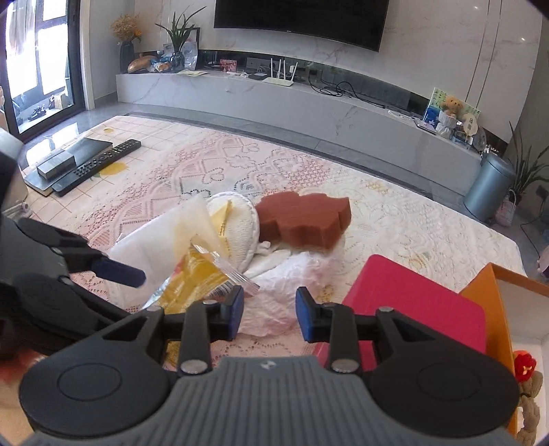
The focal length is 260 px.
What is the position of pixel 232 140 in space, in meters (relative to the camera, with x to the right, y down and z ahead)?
(-0.085, -0.200, 0.543)

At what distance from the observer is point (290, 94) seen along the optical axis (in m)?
1.493

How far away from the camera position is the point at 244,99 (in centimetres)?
162.2

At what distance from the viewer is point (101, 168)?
0.419 meters

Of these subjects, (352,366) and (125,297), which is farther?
(125,297)

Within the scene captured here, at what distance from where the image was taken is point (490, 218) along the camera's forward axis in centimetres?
119.7

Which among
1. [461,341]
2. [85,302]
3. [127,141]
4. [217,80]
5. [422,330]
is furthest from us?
[217,80]

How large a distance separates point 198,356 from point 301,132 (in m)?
1.729

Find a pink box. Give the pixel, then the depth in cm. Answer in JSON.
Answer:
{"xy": [411, 302], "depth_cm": 15.3}

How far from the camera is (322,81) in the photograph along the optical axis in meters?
1.583

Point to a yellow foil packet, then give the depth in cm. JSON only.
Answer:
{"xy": [195, 284], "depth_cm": 20.9}

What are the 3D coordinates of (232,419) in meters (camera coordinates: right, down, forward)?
(-0.008, 0.039, 0.043)

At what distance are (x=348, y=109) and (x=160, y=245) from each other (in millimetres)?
1501

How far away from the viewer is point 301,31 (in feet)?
4.277

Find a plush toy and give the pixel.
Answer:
(527, 387)

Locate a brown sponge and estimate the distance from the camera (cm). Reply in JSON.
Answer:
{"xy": [305, 219], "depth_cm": 26.2}

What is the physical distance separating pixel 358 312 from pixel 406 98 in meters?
1.826

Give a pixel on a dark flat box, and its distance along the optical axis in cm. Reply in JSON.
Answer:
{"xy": [65, 161], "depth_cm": 39.2}

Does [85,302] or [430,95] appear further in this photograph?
[430,95]

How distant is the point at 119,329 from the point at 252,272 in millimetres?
196

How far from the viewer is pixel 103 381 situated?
44 mm

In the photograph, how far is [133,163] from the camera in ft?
1.454

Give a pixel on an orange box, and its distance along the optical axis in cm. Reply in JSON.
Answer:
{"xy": [487, 298], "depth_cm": 18.3}
